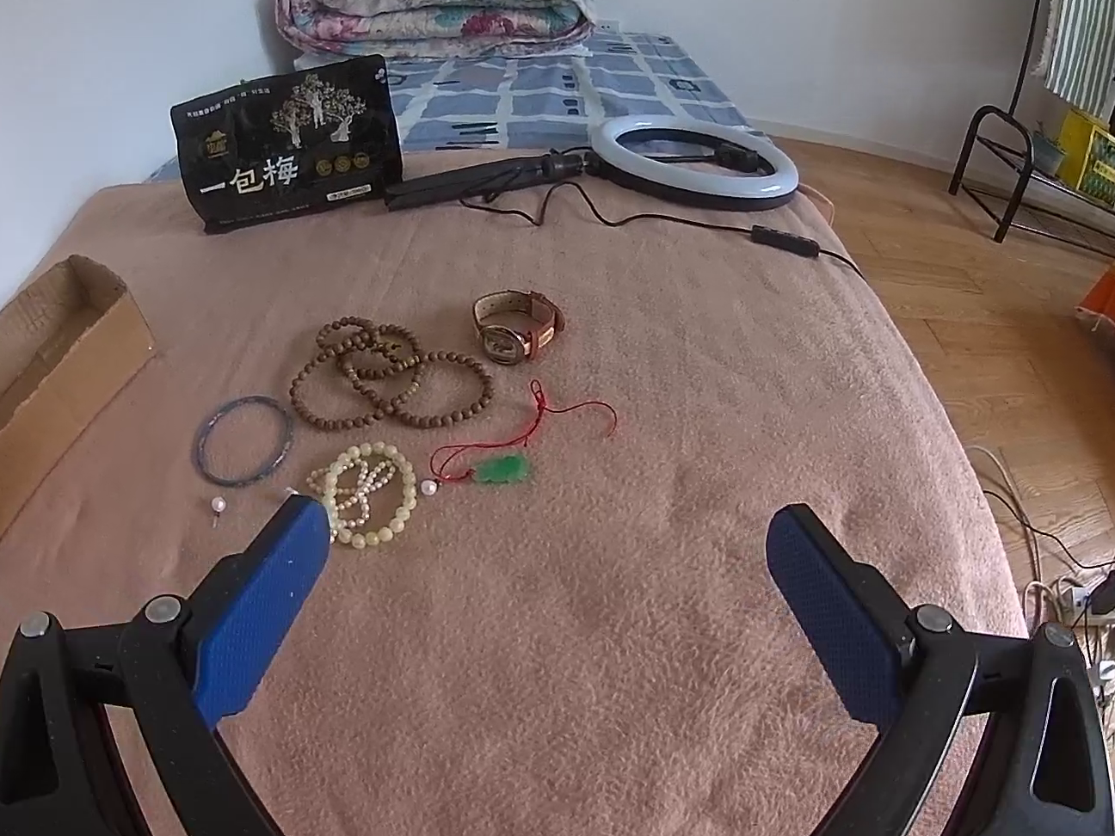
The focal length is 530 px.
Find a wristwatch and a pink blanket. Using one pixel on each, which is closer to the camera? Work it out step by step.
Wristwatch: pixel (507, 347), depth ~ 34.6 cm
Pink blanket: pixel (574, 666), depth ~ 20.9 cm
Comparison: 20.9 < 34.6
Answer: pink blanket
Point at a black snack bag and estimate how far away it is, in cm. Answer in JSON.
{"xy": [306, 142], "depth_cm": 46.5}
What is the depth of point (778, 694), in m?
0.190
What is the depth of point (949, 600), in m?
0.210
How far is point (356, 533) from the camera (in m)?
0.256
